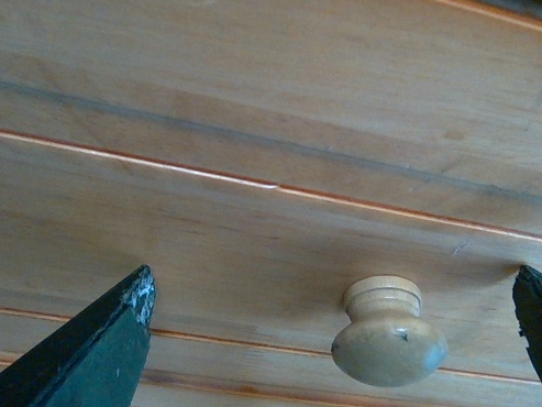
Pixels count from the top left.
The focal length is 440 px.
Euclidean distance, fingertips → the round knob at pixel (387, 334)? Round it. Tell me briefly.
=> The gap from the gripper tips to the round knob at pixel (387, 334) is around 2cm.
